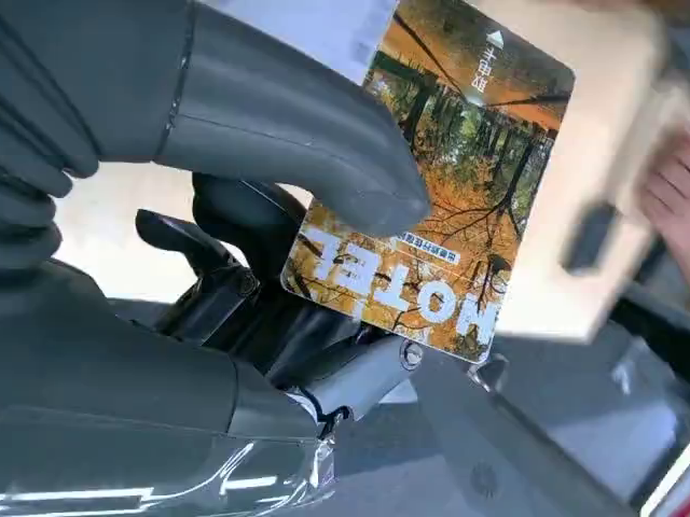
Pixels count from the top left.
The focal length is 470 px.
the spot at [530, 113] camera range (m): 0.124
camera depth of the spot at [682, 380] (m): 1.728
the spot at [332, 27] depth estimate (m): 0.222
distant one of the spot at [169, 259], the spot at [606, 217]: spot at [606, 217]
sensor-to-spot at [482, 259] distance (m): 0.124
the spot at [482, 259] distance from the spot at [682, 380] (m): 2.123
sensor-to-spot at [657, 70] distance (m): 0.404
